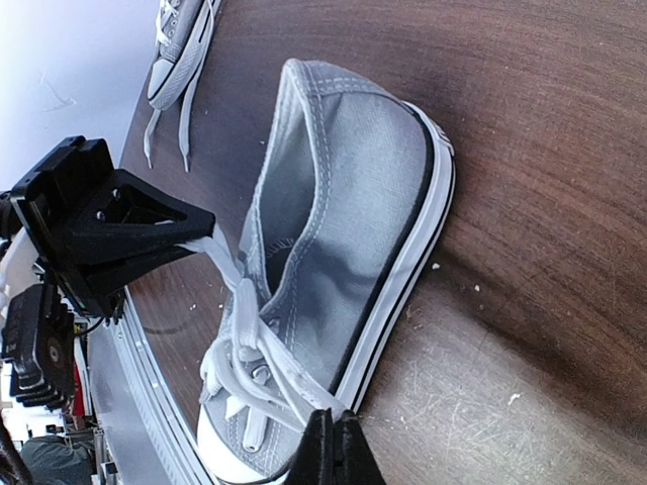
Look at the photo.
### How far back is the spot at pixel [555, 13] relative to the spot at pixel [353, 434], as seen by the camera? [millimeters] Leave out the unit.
33

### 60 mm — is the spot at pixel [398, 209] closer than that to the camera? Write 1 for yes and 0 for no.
0

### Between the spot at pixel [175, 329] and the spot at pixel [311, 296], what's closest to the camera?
spot at pixel [311, 296]

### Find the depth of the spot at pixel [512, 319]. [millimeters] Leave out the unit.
121

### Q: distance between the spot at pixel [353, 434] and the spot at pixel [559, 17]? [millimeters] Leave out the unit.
181

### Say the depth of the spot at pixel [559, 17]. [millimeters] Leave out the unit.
107

